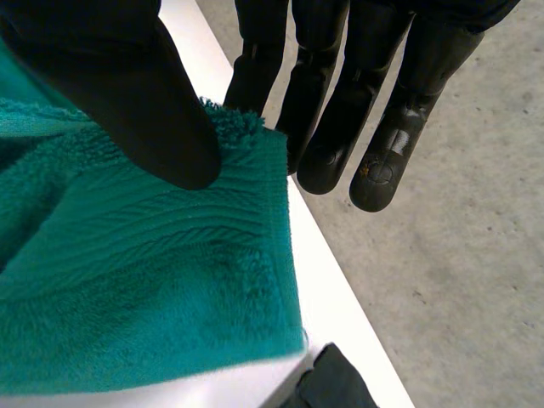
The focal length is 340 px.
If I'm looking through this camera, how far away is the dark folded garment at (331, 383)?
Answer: 32.8 centimeters
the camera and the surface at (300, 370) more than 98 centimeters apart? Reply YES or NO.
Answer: NO
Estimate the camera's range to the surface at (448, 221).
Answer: 56.7 centimeters
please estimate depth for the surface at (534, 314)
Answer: 51.6 centimeters
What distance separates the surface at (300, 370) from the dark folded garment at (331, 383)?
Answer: 8.7 centimeters
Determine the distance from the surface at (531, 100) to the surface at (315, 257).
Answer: 41.5 centimeters
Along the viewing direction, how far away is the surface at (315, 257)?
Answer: 60.4 centimeters
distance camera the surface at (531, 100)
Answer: 50.1 centimeters
